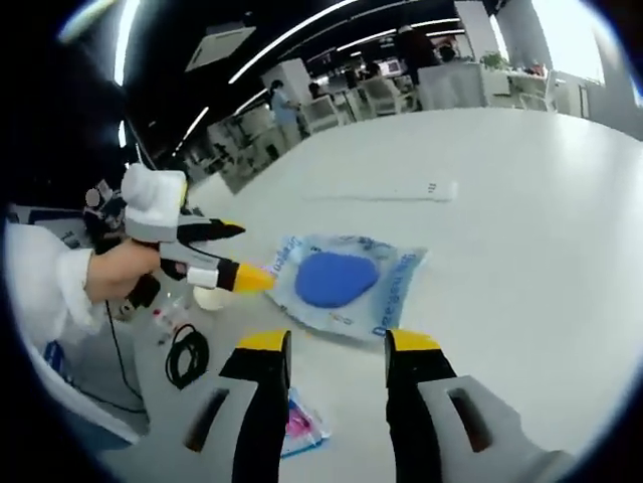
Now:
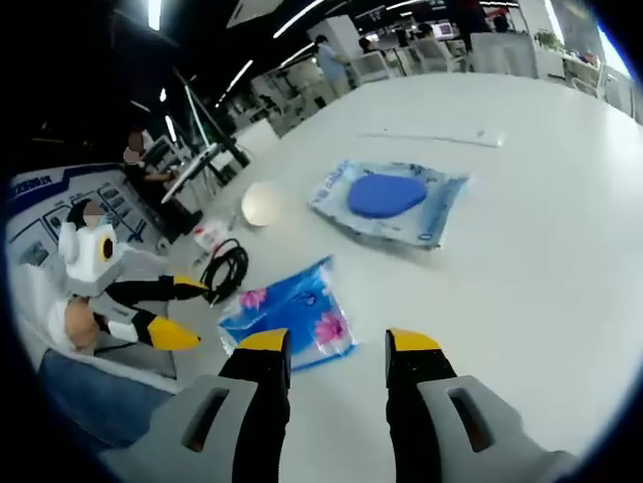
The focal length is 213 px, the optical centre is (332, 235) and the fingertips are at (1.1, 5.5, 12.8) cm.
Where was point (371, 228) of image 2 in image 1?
[322, 322]
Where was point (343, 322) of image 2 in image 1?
[309, 420]
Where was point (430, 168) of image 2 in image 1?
[381, 243]
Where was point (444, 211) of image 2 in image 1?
[397, 304]
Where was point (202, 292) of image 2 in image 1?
[169, 377]
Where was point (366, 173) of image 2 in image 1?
[313, 251]
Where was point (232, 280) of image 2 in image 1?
[196, 367]
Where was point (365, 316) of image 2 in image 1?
[329, 414]
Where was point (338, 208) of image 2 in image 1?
[288, 296]
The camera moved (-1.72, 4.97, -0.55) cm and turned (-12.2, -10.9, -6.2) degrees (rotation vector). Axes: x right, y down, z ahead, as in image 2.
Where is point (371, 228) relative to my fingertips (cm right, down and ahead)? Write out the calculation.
Match in image 1: (322, 322)
Lens distortion: too large to triangulate
Depth by eye ≈ 21.6 cm
Right of the camera = (x − centre x) × depth / focal length = (371 − 332) × 21.6 / 213 = 4.0 cm
Down from the camera = (y − centre y) × depth / focal length = (228 − 235) × 21.6 / 213 = -0.7 cm
Offset = (right, down, depth) − fingertips = (4.0, -0.7, 21.6) − (1.1, 5.5, 12.8) = (2.9, -6.2, 8.8) cm
Between the fingers? no
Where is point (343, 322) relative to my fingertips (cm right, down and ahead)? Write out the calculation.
Match in image 1: (309, 420)
Lens distortion: too large to triangulate
Depth by eye ≈ 16.9 cm
Right of the camera ≈ 0.9 cm
Down from the camera ≈ 7.3 cm
Offset = (right, down, depth) − fingertips = (0.9, 7.3, 16.9) − (1.1, 5.5, 12.8) = (-0.2, 1.8, 4.1) cm
Between the fingers? no
